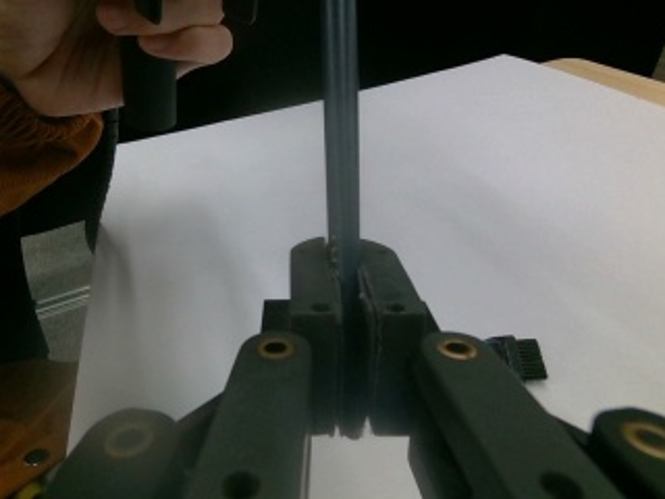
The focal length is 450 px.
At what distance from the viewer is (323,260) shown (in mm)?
100

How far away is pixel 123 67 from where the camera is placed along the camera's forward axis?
8.43 inches

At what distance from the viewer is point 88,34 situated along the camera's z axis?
20.6cm

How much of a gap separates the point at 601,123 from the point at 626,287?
215 millimetres

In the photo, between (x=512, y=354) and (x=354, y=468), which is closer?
(x=354, y=468)

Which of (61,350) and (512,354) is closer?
(512,354)

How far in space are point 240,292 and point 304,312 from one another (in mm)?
211

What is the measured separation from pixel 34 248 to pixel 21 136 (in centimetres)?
156.3

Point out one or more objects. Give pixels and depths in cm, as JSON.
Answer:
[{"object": "thin black handle", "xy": [339, 156], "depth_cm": 8.5}]

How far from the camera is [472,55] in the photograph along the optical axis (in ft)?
3.192

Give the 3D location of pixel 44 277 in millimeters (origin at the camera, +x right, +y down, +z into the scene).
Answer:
(-929, 91, 1384)

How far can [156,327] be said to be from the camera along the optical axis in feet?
0.862

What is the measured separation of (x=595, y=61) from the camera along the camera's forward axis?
1.107 meters

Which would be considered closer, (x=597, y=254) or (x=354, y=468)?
(x=354, y=468)

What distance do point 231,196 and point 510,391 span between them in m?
0.337

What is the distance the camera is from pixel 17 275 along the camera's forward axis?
0.426 meters

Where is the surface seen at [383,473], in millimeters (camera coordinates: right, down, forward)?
(21, 92, 187)

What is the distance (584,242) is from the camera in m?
0.289
